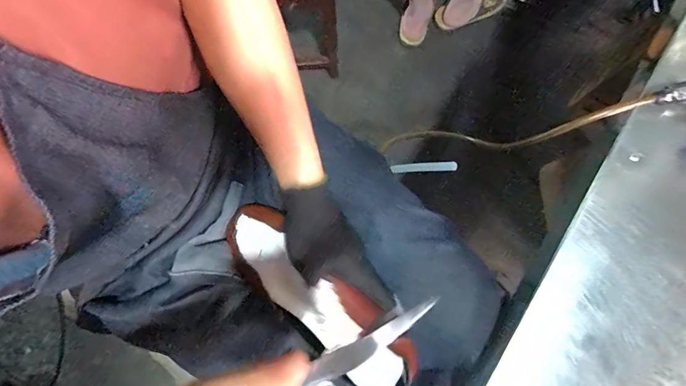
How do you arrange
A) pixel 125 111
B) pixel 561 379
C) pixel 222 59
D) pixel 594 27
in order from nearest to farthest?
pixel 125 111
pixel 222 59
pixel 561 379
pixel 594 27

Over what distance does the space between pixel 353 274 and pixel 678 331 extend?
32.8cm

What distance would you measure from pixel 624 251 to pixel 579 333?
9.9 cm

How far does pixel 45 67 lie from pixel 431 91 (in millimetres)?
1192

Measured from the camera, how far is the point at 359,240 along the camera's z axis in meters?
0.386

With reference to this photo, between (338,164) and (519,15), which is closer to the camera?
(338,164)

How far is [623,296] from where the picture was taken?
1.225 feet

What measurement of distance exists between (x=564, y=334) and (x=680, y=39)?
1.174m

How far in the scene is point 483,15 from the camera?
121.8 cm

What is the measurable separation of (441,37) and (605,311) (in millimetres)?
1090

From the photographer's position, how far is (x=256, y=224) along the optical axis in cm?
42.2

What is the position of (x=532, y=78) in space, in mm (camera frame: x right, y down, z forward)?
(645, -390, 1262)

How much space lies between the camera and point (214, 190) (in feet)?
1.342

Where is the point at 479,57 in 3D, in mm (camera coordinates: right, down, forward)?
(455, -451, 1238)

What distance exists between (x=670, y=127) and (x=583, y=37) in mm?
1091

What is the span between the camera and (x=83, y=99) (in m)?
0.228

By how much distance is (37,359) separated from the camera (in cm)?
100.5

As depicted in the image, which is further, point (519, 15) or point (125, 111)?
point (519, 15)

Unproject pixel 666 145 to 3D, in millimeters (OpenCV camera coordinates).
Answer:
(359, -53, 411)

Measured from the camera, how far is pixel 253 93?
1.046ft

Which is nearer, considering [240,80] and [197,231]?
[240,80]

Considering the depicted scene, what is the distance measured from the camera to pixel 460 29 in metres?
1.243

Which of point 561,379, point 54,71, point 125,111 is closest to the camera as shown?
point 54,71
